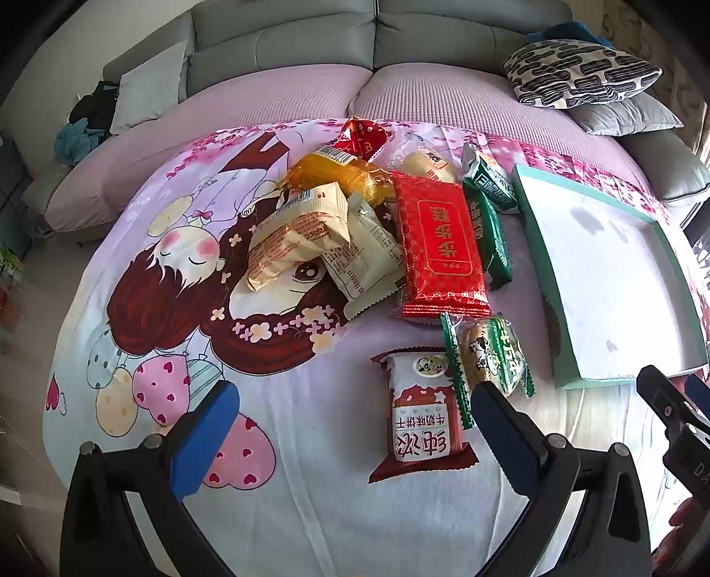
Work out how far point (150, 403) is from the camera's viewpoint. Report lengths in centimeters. Roughly 16.3 cm
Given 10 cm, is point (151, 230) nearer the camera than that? No
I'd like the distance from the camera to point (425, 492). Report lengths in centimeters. Roughly 13.2 cm
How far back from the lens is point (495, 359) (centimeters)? Roughly 13.8 cm
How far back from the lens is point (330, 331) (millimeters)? Roughly 189 mm
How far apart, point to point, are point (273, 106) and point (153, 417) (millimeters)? Roughly 570 mm
